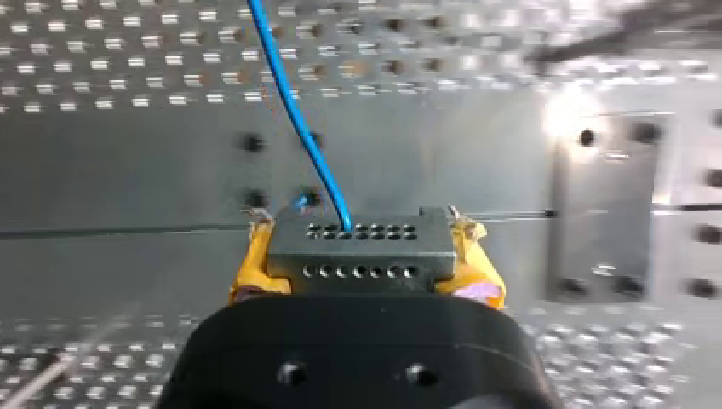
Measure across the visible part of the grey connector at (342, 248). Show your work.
True span ≈ 4.4 cm
Opposite edges: (269, 248), (453, 248)
Span in pixels = 453 - 269 = 184 px
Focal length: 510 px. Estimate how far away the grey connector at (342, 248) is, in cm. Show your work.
Distance from the camera = focal length * true span / span in pixels = 510 * 4.4 / 184 = 12.2 cm
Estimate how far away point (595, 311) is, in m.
0.284
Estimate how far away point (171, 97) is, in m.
0.270
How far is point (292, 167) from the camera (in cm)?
27.4
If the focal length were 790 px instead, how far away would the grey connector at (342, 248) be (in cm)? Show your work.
Distance from the camera = focal length * true span / span in pixels = 790 * 4.4 / 184 = 18.9 cm
